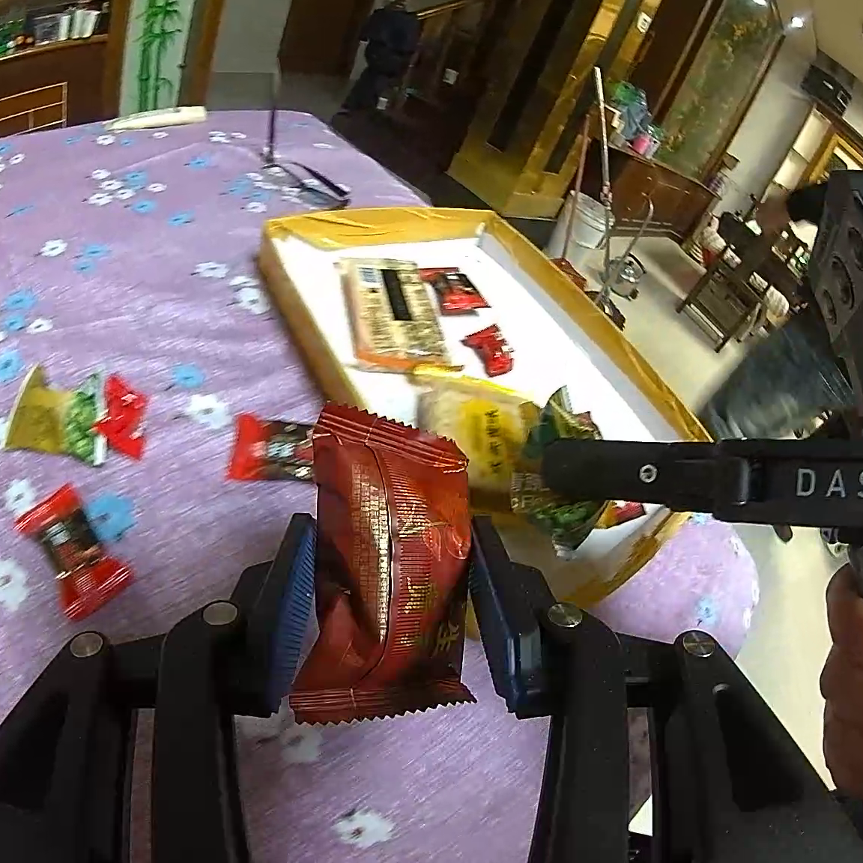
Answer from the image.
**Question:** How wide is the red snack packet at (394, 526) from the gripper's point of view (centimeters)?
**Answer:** 3.5 centimeters.

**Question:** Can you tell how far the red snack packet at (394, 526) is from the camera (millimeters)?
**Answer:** 99 millimeters.

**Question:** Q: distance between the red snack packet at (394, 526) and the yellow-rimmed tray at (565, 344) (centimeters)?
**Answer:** 32.0 centimeters.

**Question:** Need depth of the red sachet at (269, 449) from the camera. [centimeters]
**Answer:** 22.6 centimeters.

